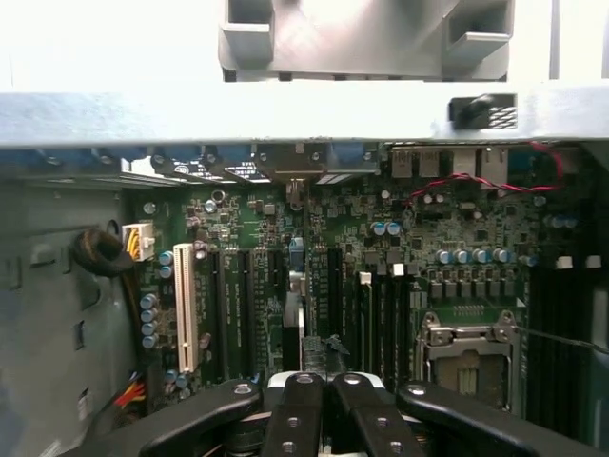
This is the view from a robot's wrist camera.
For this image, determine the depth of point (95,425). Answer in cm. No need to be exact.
~20 cm
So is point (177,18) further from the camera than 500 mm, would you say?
nope
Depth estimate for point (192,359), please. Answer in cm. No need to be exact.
~25 cm
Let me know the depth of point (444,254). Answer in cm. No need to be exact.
~26 cm
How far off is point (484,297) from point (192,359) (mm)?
~207 mm
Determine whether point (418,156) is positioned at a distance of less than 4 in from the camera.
nope
